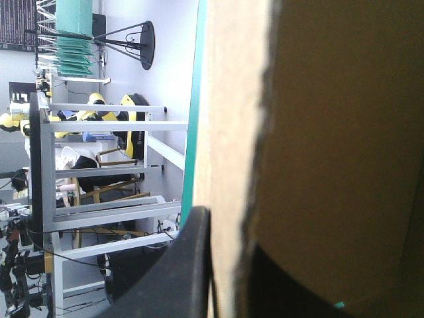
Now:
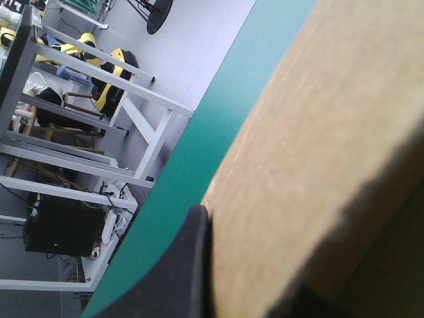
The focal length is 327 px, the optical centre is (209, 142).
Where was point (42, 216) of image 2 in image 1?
[116, 273]
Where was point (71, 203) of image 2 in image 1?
[136, 251]
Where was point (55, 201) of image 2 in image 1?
[122, 254]
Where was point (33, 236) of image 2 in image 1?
[116, 294]
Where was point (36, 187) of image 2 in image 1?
[101, 249]
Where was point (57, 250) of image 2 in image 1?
hidden
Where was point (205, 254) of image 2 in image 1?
on the gripper
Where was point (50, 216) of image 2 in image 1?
[123, 271]
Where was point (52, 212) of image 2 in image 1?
[123, 266]
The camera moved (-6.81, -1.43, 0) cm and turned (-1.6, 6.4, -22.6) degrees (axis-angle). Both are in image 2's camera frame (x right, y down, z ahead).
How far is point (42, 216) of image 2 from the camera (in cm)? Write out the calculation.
In image 1: (116, 273)
Lens distortion: small
With the camera's turn undone = (116, 273) rotated by (1.6, -6.4, 22.6) degrees = (33, 214)
Disparity in x = 33 - 42 = -9 px, too small to triangulate
Depth by eye ≈ 236.1 cm
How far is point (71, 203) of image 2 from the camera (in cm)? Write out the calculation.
In image 1: (136, 251)
Lens distortion: small
With the camera's turn undone = (136, 251) rotated by (1.6, -6.4, 22.6) degrees = (62, 201)
Disparity in x = 62 - 71 = -9 px, too small to triangulate
Depth by eye ≈ 245.1 cm
